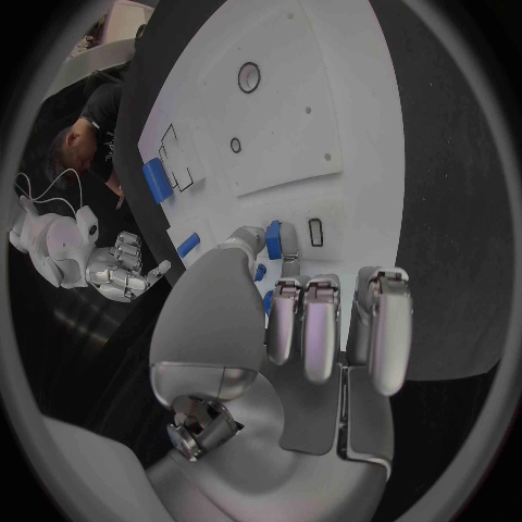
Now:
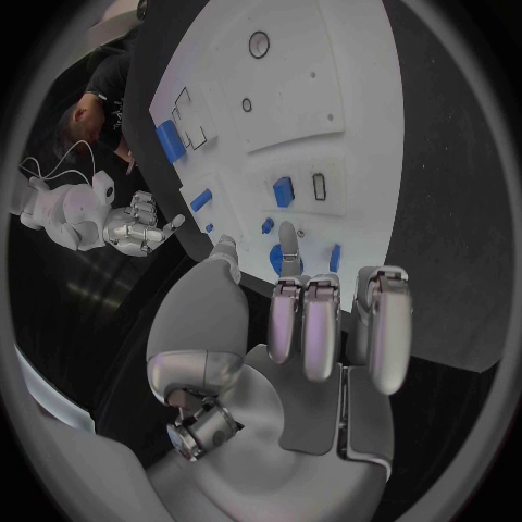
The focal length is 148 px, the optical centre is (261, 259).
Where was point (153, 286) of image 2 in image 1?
[142, 325]
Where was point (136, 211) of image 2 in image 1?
[120, 254]
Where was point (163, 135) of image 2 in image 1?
[150, 174]
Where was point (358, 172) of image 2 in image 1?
[357, 213]
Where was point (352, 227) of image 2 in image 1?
[351, 270]
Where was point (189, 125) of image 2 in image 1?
[176, 165]
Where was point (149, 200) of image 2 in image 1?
[134, 242]
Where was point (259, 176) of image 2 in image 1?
[250, 222]
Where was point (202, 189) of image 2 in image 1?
[190, 233]
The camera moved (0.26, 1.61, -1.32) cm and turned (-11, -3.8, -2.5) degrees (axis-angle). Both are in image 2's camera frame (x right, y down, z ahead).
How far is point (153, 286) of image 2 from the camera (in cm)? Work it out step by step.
Same point in image 1: (142, 325)
Lens distortion: too large to triangulate
Depth by eye ≈ 107.8 cm
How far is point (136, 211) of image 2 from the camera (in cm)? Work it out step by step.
Same point in image 1: (120, 254)
Lens distortion: too large to triangulate
Depth by eye ≈ 22.1 cm
